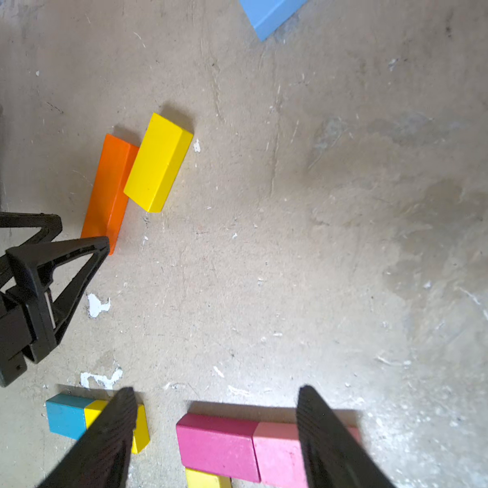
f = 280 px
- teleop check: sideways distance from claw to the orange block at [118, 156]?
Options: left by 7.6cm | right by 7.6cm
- left by 7.6cm
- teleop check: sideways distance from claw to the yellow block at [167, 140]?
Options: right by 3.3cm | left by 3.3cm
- left by 3.3cm
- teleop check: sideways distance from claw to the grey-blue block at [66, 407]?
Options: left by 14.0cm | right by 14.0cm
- left by 14.0cm
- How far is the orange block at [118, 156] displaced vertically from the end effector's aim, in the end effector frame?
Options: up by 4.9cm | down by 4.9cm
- up by 4.9cm
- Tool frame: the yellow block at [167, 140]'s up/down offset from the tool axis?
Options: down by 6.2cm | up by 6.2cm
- up by 6.2cm
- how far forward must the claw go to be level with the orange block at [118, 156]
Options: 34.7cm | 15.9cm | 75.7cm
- 15.9cm
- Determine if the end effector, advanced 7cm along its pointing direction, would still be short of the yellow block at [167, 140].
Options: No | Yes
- Yes
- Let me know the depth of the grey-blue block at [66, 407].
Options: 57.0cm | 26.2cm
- 26.2cm
